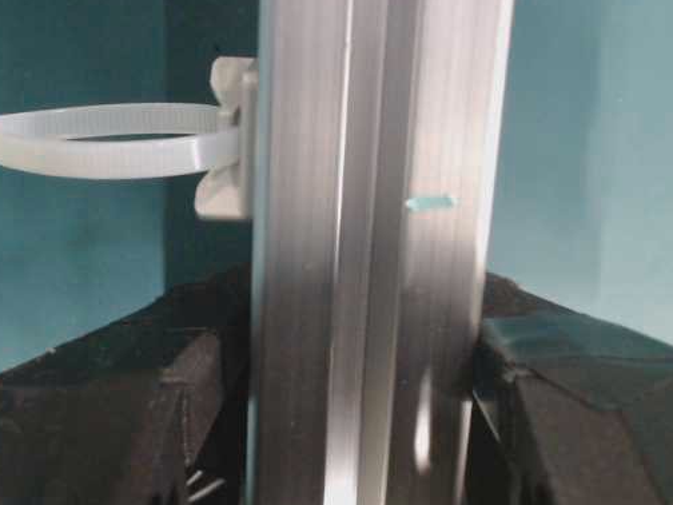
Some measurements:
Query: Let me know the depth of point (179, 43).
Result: 5.9 in
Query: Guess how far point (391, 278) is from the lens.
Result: 4.5 in
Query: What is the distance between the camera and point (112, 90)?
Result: 6.0 in
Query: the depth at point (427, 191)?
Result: 4.4 in
